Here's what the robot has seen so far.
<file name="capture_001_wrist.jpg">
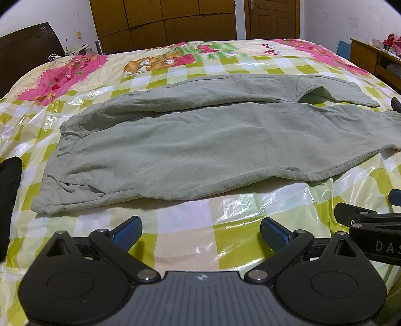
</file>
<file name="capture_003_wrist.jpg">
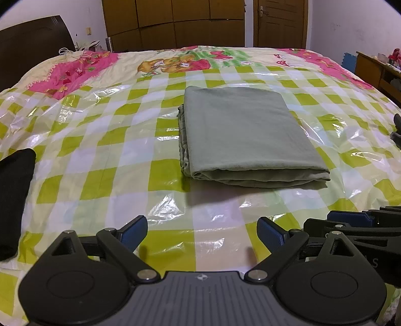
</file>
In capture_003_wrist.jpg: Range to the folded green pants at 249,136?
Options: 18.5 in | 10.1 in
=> 10.1 in
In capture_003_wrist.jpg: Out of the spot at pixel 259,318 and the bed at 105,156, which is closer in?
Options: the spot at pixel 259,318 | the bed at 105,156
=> the spot at pixel 259,318
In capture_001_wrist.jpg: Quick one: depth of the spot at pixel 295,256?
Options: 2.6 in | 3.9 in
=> 2.6 in
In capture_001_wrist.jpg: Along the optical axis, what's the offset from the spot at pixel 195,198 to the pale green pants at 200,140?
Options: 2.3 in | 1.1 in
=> 2.3 in
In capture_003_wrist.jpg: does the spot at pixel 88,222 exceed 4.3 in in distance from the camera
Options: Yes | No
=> Yes
